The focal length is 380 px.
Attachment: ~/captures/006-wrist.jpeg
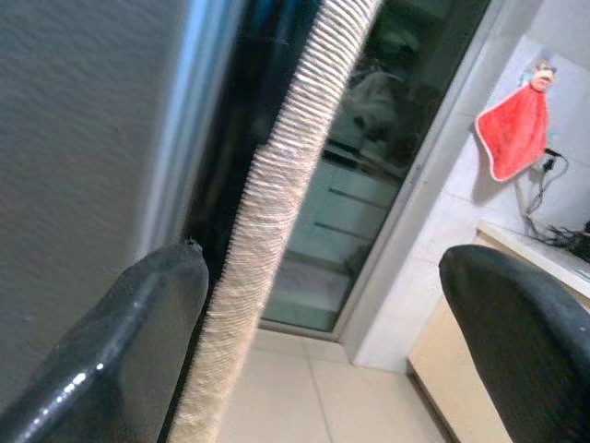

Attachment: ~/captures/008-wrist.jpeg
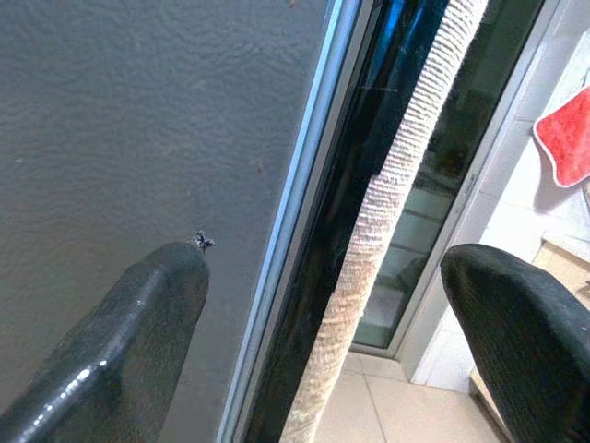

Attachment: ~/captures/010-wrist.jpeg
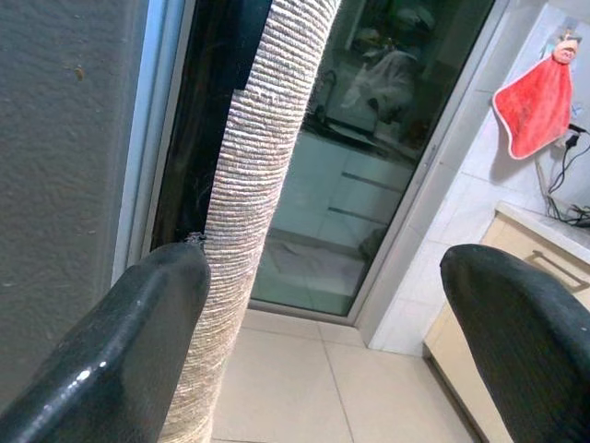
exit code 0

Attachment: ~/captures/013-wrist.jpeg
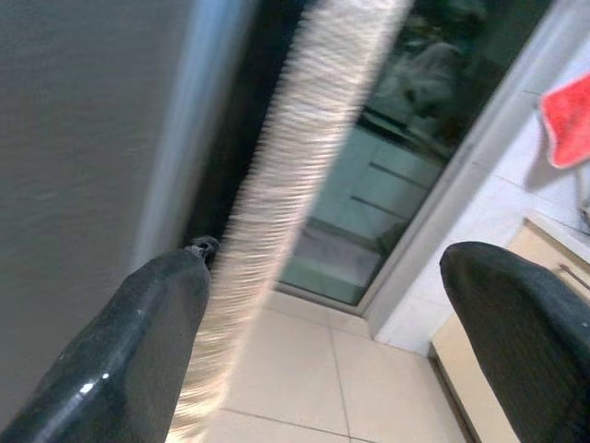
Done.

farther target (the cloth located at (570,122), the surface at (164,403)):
The cloth located at (570,122).
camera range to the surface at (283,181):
100 mm.
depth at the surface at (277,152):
97 mm.
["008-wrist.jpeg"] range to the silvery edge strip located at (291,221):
123 mm.
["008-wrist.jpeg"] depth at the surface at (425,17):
98 mm.
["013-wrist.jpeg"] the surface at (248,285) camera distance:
117 mm.
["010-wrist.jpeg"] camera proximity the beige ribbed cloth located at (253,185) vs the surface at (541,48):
The beige ribbed cloth located at (253,185).
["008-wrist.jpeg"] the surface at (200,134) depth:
111 mm.
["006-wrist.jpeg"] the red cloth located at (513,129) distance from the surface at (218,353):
1161 mm.
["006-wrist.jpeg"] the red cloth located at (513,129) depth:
1043 mm.
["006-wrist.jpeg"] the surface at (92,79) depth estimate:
95 mm.
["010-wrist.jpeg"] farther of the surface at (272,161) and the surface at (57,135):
The surface at (272,161).
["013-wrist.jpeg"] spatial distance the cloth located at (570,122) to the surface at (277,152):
1154 mm.
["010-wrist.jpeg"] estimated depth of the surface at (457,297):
94 mm.
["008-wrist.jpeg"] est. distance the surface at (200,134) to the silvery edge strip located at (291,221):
39 mm.
